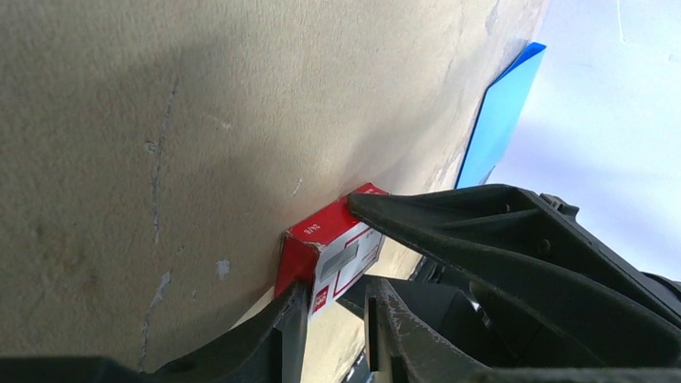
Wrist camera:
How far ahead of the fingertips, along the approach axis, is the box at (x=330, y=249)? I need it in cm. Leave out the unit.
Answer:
1.1
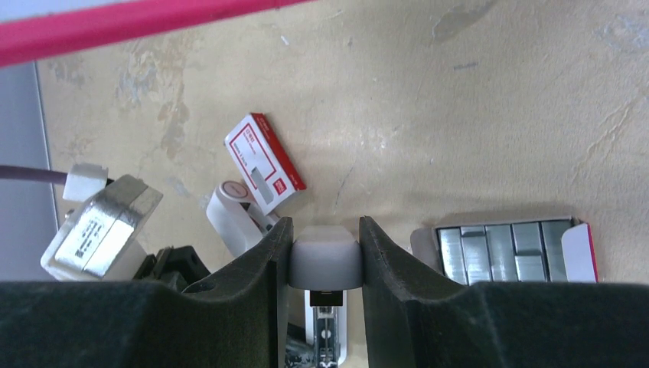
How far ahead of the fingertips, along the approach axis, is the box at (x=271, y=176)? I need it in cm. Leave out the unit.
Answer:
7.5
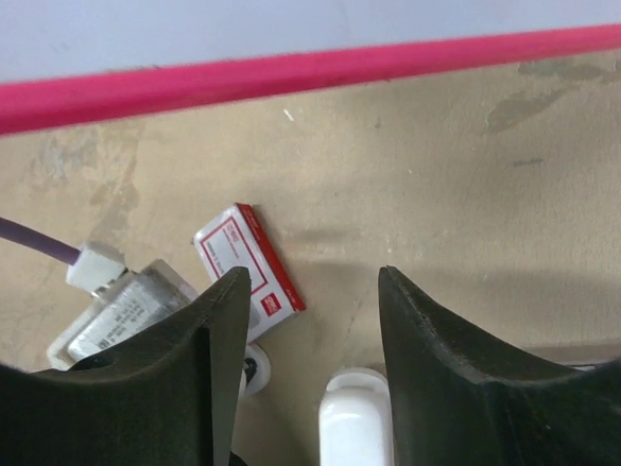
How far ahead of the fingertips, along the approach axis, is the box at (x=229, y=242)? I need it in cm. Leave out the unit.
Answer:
6.9
